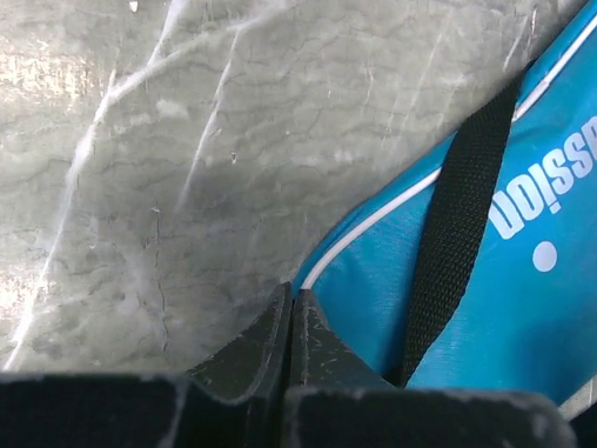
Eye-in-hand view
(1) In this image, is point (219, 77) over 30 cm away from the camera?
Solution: Nope
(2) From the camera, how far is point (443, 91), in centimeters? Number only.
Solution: 18
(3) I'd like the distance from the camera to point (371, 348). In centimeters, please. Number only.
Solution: 16
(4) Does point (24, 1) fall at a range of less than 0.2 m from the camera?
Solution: Yep
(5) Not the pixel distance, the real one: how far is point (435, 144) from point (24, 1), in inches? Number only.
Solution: 5
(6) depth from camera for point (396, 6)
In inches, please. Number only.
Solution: 6
